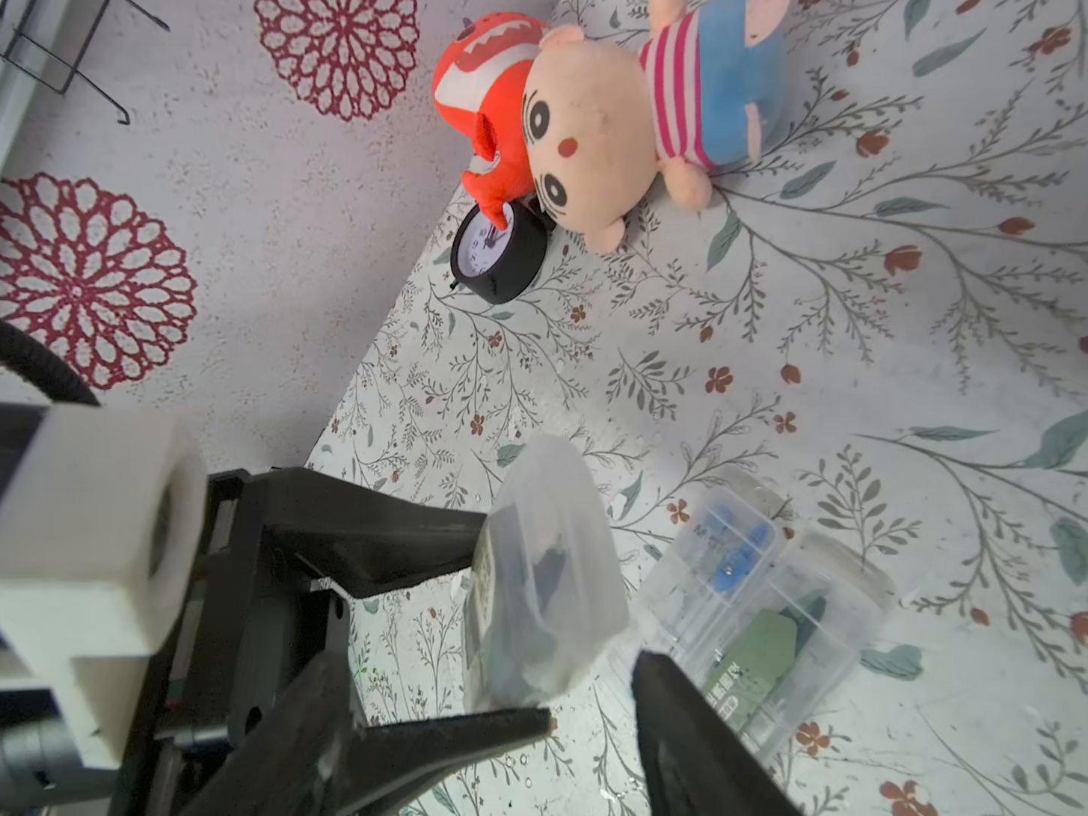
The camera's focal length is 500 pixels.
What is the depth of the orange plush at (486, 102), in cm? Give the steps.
Physical size ≈ 17.9 cm
Edge pixels: (478, 205), (493, 13)
Size in the image = sqrt((493 - 478)^2 + (205 - 13)^2) = 193 px
Distance = focal length * physical size / size in the image = 500 * 17.9 / 193 = 46.4 cm
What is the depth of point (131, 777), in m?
0.120
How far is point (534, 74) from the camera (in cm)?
35.3
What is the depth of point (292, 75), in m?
0.526
